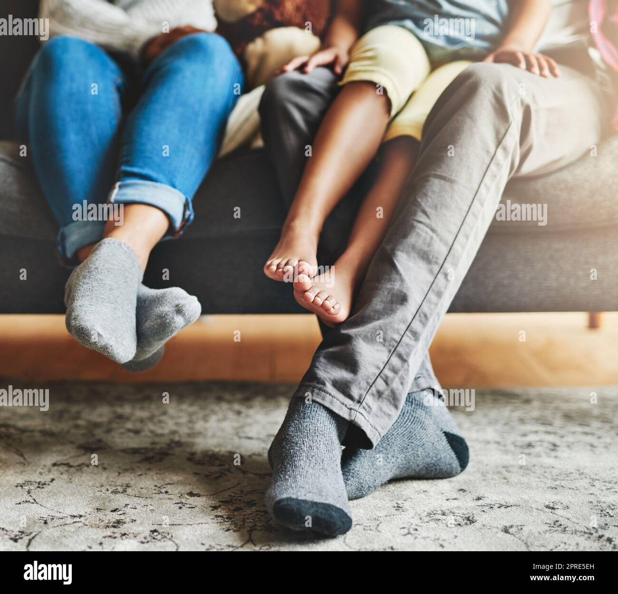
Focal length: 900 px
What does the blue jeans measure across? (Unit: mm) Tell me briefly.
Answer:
Around 338 mm, I'd say.
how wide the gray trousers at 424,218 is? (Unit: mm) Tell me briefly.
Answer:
Around 322 mm, I'd say.
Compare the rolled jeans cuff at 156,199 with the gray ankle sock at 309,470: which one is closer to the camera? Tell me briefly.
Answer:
Looks like the gray ankle sock.
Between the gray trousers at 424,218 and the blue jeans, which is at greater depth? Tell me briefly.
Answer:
Farther: the blue jeans
